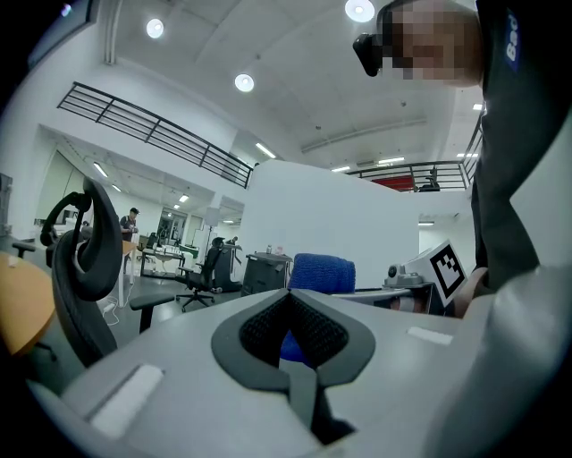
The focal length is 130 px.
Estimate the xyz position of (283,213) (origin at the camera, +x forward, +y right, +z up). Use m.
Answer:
(2.882, -0.091, 0.253)

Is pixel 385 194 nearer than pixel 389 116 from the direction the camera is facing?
Yes

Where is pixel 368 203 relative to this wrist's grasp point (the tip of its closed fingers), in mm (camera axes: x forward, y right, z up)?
(1737, 1208, 379)

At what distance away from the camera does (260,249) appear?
10.005ft

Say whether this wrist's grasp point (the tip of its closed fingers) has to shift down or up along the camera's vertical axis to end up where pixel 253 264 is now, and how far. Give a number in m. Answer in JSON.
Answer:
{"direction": "down", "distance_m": 0.511}

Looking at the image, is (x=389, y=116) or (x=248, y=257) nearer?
(x=248, y=257)

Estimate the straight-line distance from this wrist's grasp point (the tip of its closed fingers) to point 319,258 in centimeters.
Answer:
6.1

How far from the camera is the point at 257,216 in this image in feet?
11.319

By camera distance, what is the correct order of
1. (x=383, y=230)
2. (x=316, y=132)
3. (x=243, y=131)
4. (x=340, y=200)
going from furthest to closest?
(x=316, y=132) > (x=243, y=131) > (x=340, y=200) > (x=383, y=230)

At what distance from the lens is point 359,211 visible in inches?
75.07

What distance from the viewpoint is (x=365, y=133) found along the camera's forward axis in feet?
13.684

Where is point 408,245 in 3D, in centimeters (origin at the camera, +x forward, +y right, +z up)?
(140.1, 157.4, -26.8)

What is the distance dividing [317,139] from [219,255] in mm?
5947

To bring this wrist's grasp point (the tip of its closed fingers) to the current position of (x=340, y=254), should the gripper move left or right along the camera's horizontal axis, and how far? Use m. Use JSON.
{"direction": "right", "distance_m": 0.779}

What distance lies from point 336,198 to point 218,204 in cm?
294.9

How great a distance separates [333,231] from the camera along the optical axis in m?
2.092

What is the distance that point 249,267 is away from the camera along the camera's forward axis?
188.2 cm

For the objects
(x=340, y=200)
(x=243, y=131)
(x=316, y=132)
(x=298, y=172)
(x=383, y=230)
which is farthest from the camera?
(x=316, y=132)

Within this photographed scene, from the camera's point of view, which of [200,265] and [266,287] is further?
[200,265]

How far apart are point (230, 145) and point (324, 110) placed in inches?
139.12

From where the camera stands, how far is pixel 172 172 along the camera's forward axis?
97.63 inches

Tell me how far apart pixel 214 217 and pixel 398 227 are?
3.254 m

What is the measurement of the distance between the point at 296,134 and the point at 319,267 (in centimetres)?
655.3

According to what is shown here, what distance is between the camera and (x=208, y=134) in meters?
3.223

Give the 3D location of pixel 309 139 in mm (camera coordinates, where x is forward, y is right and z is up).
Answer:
(5420, 971, 3861)

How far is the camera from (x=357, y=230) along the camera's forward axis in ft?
6.111

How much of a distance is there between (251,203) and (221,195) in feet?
2.897
